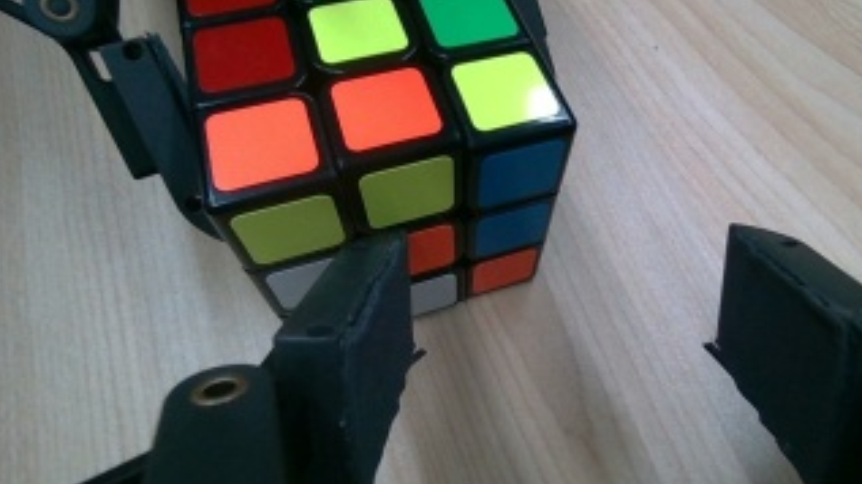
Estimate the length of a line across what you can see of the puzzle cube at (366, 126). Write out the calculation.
Physical size ≈ 4.8 cm
Endpoints: (202, 153), (561, 96)
Size in the image = √((561 − 202)² + (153 − 96)²) = 363 px
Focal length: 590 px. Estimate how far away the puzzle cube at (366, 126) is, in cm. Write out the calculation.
Depth = focal length × physical size ÷ size in the image = 590 × 4.8 ÷ 363 = 7.8 cm
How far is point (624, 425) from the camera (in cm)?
12.6
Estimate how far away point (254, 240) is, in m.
0.076
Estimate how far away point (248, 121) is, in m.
0.075
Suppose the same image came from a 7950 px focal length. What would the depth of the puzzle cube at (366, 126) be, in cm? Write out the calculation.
Depth = focal length × physical size ÷ size in the image = 7950 × 4.8 ÷ 363 = 105.1 cm
